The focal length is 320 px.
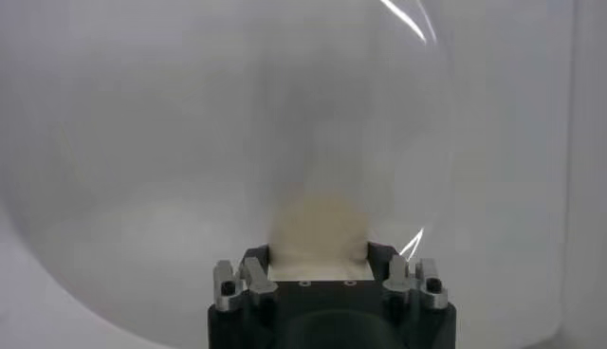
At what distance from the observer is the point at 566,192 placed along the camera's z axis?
33.1cm

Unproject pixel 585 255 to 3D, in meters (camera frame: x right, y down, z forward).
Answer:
(0.294, 0.082, 0.330)

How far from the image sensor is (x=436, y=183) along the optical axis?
0.29 m

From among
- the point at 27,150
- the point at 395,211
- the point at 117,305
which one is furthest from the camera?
the point at 395,211

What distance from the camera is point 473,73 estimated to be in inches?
11.39

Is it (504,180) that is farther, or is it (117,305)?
(504,180)

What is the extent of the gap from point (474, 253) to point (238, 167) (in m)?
0.25

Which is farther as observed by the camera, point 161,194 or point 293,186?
point 293,186

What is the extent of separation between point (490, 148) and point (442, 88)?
0.08m

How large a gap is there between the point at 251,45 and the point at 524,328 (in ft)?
1.30

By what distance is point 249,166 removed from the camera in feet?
0.79

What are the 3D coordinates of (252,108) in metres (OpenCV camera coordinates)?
(-0.041, -0.053, 0.239)

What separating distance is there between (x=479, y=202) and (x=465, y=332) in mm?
134

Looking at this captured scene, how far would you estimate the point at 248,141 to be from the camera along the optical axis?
0.788ft

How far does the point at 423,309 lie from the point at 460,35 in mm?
249

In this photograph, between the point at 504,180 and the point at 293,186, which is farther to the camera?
the point at 504,180

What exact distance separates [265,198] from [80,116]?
13.6 centimetres

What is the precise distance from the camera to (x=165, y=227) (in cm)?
22.9

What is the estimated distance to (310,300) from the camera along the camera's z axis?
0.15m

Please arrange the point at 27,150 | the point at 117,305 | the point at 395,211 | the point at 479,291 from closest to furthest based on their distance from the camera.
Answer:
the point at 27,150, the point at 117,305, the point at 395,211, the point at 479,291

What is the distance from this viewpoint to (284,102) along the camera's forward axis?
24.4 cm

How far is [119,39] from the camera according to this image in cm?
20.7

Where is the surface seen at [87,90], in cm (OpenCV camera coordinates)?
(-14.4, -5.7, 20.4)
